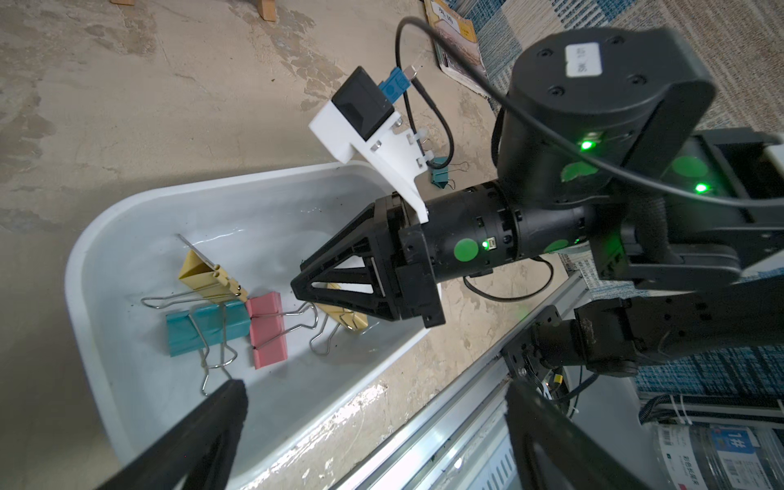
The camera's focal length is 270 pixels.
If the storage box seen at <85, 263> were picked up and set down at the yellow clip seen at <208, 275>, it would have traveled across the image to the right.
The pink clip seen at <267, 330> is out of line with the gripper, and to fix that it must be moved in the image to the right.
the depth move for the pink clip seen at <267, 330> to reach the storage box seen at <85, 263>, relative to the camera, is closer
